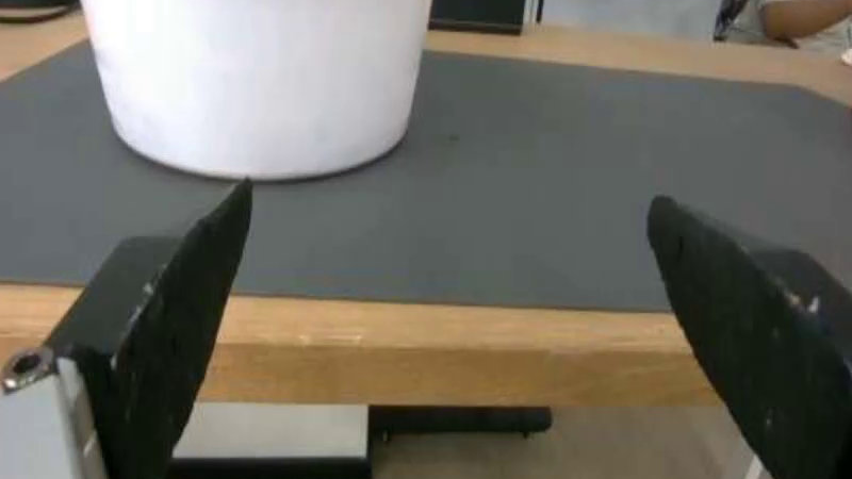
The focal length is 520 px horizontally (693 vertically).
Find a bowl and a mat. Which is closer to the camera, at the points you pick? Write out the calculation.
Bowl: pixel (255, 56), depth ≈ 25.4 cm
Mat: pixel (559, 179), depth ≈ 33.6 cm
Compare the depths: 25.4 < 33.6
Closer to the camera: bowl
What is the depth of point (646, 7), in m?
3.141
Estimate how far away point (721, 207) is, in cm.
32.7
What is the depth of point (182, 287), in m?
0.098
